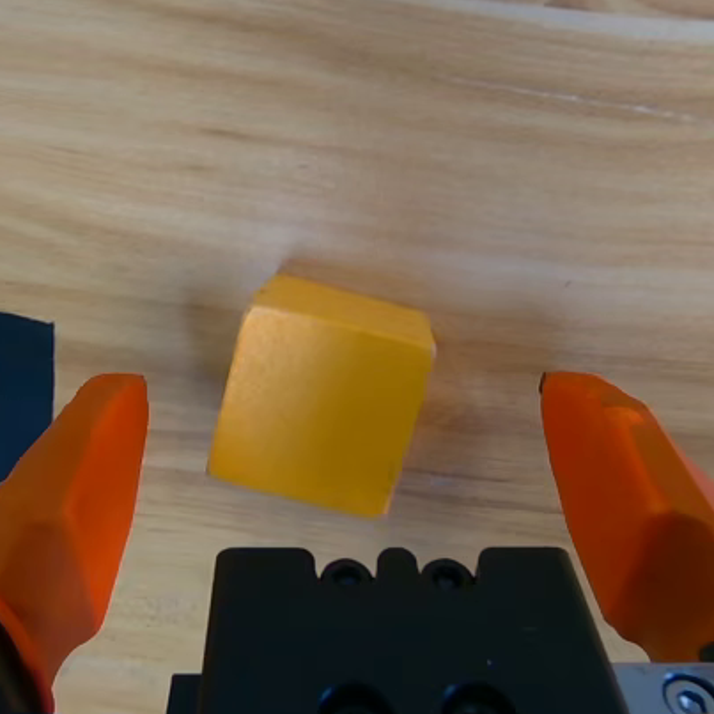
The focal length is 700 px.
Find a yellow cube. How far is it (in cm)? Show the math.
Location: (330, 365)
Edge pixels: (230, 371), (414, 420)
Size in the image = √((414 − 230)² + (420 − 371)²) = 190 px
True size ≈ 3.8 cm
Depth = focal length × true size / size in the image = 700 × 3.8 / 190 = 14.0 cm
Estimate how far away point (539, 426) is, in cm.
17.7
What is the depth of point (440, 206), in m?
0.17
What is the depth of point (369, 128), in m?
0.16
